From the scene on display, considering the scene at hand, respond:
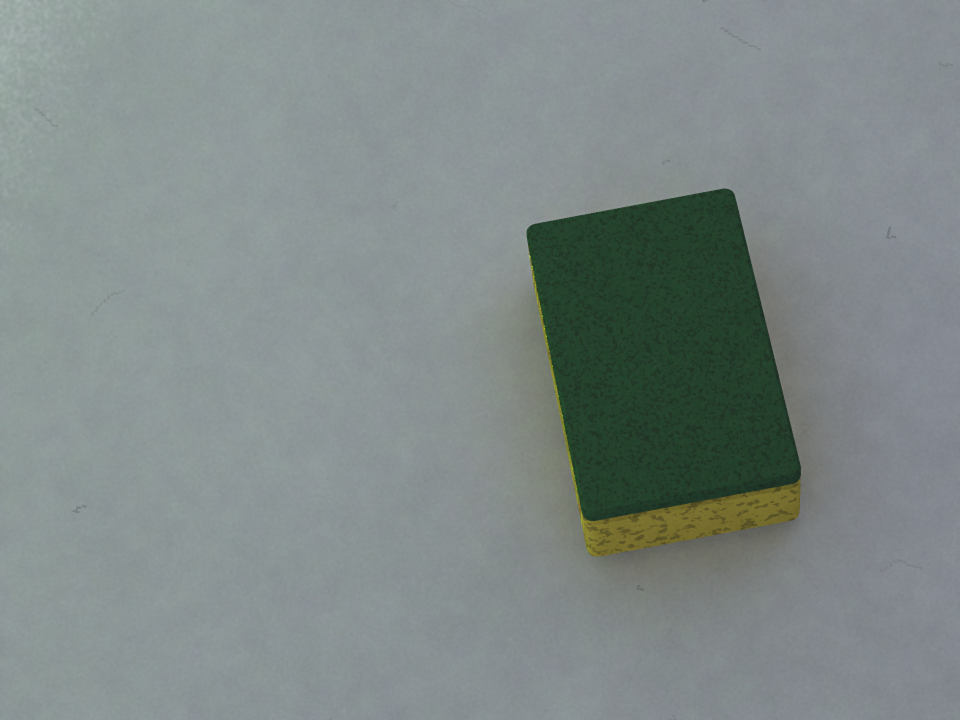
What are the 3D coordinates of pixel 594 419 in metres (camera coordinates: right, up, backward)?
(0.034, -0.018, -0.840)

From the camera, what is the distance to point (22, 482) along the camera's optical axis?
2.900ft

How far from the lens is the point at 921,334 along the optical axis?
881mm

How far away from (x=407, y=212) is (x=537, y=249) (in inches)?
2.56

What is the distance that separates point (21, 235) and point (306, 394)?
114mm

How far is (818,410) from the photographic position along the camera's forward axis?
872 mm

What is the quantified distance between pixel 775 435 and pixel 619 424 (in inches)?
1.80

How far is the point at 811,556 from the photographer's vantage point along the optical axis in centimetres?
85.0

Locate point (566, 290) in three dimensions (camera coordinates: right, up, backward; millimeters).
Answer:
(26, 21, -861)

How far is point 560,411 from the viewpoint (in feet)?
2.820

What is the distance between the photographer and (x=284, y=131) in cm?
93.5

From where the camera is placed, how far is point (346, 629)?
85.2 cm

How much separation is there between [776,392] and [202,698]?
193 mm

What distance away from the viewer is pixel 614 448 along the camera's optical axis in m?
0.835

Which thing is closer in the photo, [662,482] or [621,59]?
[662,482]

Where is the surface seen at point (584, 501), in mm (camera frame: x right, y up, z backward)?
(30, -41, -828)

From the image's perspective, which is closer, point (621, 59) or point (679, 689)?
point (679, 689)

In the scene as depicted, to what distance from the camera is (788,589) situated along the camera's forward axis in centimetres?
84.6

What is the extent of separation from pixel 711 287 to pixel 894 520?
3.49 inches
